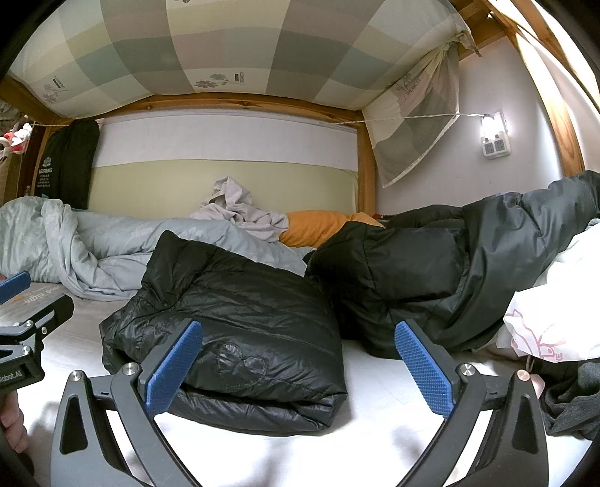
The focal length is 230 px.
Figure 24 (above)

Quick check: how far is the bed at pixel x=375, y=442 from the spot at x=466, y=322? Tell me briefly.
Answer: Somewhere around 7.0 inches.
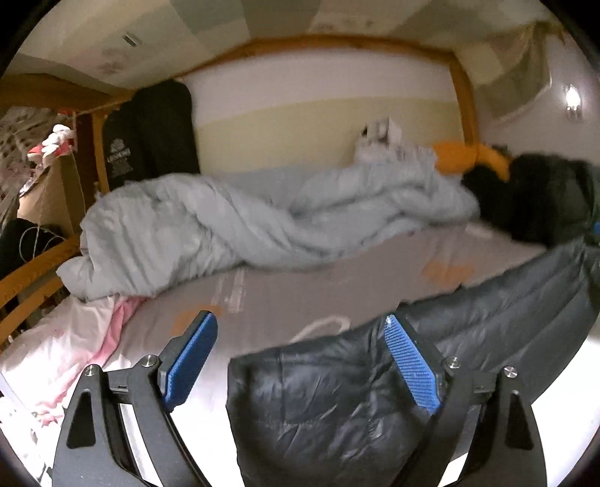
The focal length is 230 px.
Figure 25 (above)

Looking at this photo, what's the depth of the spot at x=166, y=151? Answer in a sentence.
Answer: That's 31.4 inches.
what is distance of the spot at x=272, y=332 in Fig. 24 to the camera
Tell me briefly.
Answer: Roughly 8.1 inches from the viewpoint.
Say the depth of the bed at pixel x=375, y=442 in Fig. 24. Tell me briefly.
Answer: Approximately 5.8 inches.
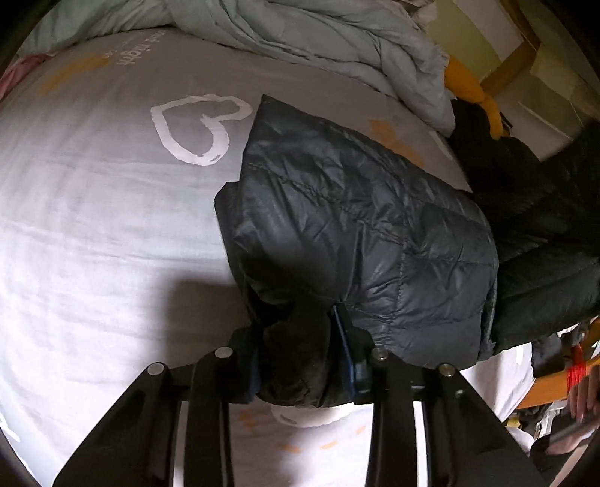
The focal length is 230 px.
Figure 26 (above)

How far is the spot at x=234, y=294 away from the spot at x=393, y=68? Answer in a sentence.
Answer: I get 26.1 inches.
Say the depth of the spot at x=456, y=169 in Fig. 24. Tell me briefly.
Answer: Looks like 24.2 inches.
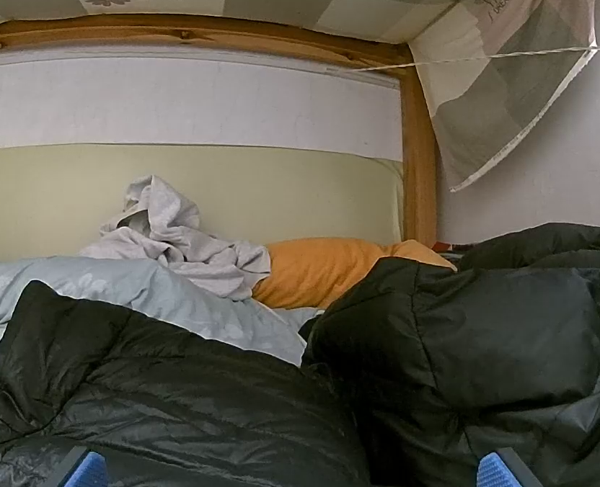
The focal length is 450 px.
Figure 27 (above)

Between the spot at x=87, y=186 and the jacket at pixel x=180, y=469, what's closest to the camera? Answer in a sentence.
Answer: The jacket at pixel x=180, y=469 is closest.
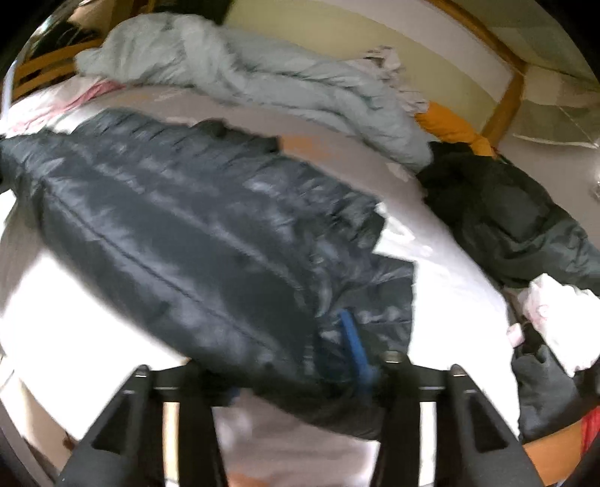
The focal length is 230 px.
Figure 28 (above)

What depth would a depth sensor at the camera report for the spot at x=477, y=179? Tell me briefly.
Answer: Estimated at 13.6 inches.
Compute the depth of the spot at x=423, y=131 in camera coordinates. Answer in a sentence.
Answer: It's 29.3 inches away.
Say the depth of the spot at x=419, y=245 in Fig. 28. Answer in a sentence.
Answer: The depth is 14.4 inches.
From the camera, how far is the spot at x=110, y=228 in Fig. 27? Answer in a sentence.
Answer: The camera is 35.7 inches from the spot at x=110, y=228 in Fig. 27.
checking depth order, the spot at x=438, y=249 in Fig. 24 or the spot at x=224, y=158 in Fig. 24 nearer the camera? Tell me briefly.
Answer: Should be the spot at x=438, y=249 in Fig. 24.
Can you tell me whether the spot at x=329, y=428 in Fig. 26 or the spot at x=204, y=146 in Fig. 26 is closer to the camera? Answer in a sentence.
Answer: The spot at x=329, y=428 in Fig. 26 is closer to the camera.
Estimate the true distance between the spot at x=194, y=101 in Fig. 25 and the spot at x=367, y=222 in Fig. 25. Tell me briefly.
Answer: About 35.6 inches apart.
